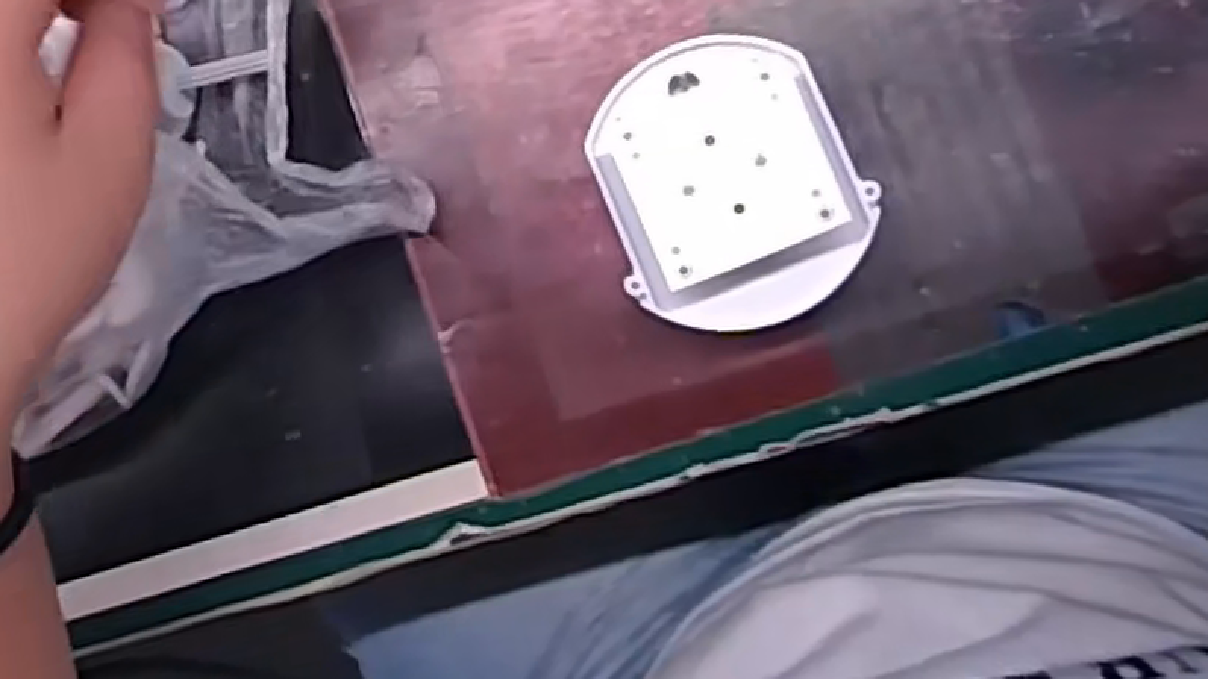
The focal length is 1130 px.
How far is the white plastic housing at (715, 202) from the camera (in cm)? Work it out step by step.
Edge pixels: (731, 35), (731, 333)
True span ≈ 7.4 cm
Apparent span = 333 − 35 = 298 px
Distance from the camera = focal length × true span ÷ apparent span = 1130 × 7.4 ÷ 298 = 28.1 cm
